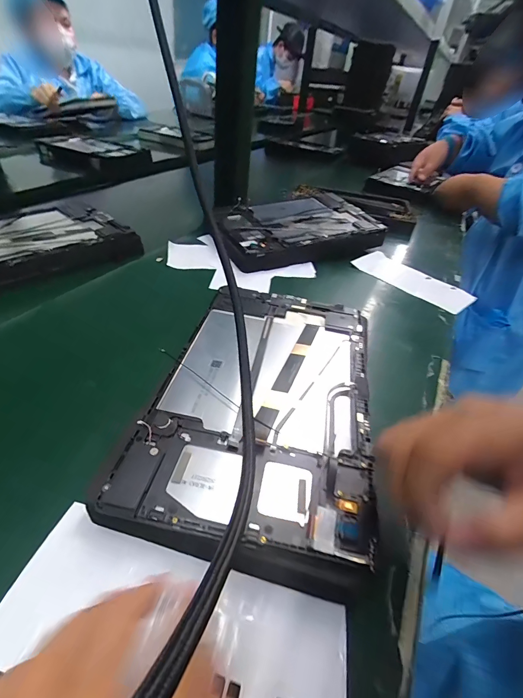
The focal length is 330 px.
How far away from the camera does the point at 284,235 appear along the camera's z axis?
0.470m

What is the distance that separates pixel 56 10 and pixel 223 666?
177.8 centimetres

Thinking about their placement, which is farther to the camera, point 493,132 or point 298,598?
point 493,132

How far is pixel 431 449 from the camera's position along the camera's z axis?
0.470ft

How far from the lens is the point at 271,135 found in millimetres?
1575

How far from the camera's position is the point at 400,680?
0.155 metres

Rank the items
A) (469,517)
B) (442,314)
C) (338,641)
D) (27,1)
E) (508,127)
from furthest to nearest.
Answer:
(27,1), (508,127), (442,314), (338,641), (469,517)

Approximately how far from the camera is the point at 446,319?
0.395m

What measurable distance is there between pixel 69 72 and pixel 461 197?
4.902ft

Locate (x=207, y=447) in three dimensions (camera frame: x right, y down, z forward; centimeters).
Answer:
(-3.4, 6.2, 20.8)

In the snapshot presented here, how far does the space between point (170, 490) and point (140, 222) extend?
2.318 feet

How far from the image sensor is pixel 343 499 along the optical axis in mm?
189

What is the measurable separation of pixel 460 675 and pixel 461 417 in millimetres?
165

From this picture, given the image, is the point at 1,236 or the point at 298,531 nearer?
the point at 298,531

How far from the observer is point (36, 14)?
1142 mm

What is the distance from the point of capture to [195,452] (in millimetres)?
205

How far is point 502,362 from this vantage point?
800mm

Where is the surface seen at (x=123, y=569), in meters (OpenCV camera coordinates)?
(-0.071, 0.115, 0.174)

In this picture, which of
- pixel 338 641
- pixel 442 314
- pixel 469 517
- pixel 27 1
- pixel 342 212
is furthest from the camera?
pixel 27 1

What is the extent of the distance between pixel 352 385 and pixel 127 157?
794 millimetres

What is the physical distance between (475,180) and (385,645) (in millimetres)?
806

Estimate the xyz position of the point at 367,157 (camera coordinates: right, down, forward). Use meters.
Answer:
(0.338, -0.610, 1.064)

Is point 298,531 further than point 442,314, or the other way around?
point 442,314
